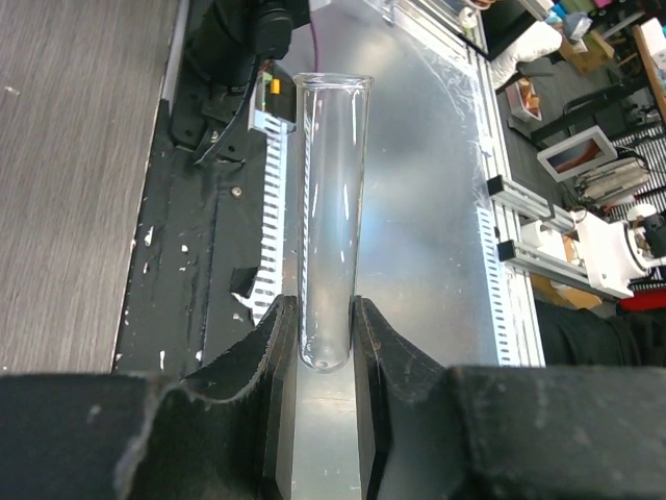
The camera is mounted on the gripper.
Seen from the camera, which is farther off, the spot at pixel (267, 216) or the spot at pixel (394, 376)?
The spot at pixel (267, 216)
What's the 3D distance the spot at pixel (520, 84) to the spot at pixel (542, 166)?
642 millimeters
Find the distance between the spot at pixel (394, 376) and the spot at pixel (589, 192).
4005 millimeters
